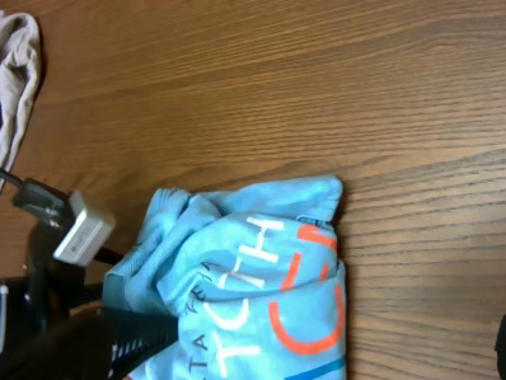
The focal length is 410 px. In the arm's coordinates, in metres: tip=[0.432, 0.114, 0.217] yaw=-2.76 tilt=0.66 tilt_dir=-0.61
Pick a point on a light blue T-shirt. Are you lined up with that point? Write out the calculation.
Light blue T-shirt: at (233, 266)
Going straight down, the gripper lands at: (424, 260)
Offset right in the image ≈ -0.134 m
Offset up in the image ≈ -0.006 m
Image right, in the arm's axes = (cos(yaw), sin(yaw)) = (cos(-2.76), sin(-2.76)) = (-0.928, -0.372)
Image up, in the arm's axes = (-sin(yaw), cos(yaw)) = (0.372, -0.928)
Move = offset right * image right + offset up * image up = -0.134 * (-0.928, -0.372) + (-0.006) * (0.372, -0.928) = (0.122, 0.055) m
New position = tip + move = (0.432, 0.114) + (0.122, 0.055) = (0.554, 0.169) m
Length of the move = sqrt(0.122^2 + 0.055^2) = 0.134 m
Lined up (within 0.02 m)? 0.134 >= 0.02, so no
